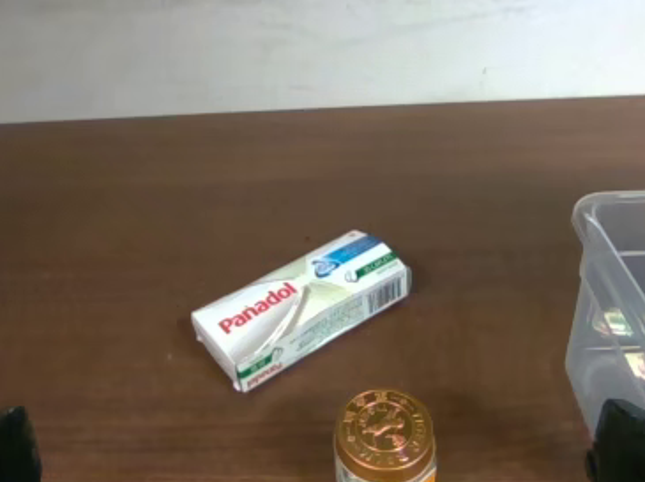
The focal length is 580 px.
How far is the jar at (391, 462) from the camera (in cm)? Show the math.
Actual span: about 3.8 cm
Edge pixels: (336, 462), (435, 462)
Span in pixels = 435 - 336 = 99 px
Distance = focal length * actual span / span in pixels = 580 * 3.8 / 99 = 22.3 cm
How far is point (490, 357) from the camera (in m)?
0.321
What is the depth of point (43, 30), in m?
0.582
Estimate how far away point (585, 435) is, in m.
0.276
